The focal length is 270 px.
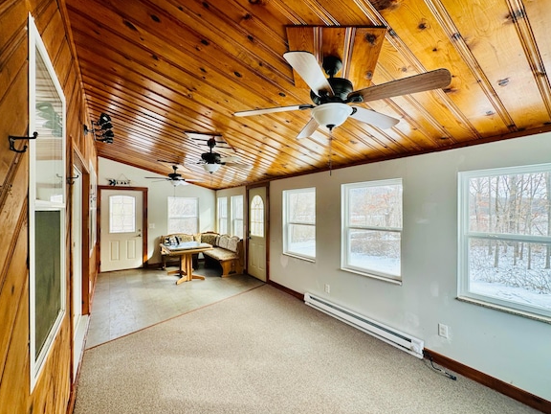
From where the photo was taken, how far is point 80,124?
268 cm

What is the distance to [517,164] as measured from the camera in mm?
2159

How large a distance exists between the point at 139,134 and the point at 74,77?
1813 mm

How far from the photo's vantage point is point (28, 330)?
1.01 meters

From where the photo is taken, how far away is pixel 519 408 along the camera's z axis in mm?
2030

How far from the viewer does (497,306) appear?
2.26m

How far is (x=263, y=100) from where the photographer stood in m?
2.26

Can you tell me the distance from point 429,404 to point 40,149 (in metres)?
2.99

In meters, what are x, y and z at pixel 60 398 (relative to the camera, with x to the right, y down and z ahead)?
(-1.35, 1.20, 1.67)

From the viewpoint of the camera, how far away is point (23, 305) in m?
0.96

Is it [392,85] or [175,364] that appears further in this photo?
[175,364]

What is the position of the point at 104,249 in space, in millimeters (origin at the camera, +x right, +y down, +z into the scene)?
(-3922, 984, 6172)

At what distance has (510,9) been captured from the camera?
3.95 feet

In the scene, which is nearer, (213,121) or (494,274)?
(494,274)

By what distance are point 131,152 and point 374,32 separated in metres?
5.24

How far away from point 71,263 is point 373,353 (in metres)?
2.87

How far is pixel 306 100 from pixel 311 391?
2.40 m

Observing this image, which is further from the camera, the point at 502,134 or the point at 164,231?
the point at 164,231

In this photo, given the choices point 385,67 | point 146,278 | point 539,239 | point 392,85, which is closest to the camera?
point 392,85

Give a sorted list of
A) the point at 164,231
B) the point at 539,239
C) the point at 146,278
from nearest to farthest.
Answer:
the point at 539,239 → the point at 146,278 → the point at 164,231

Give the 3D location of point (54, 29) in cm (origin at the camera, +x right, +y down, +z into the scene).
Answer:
(-121, -97, 149)

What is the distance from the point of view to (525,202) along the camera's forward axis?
7.25 ft

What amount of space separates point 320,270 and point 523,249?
94.0 inches
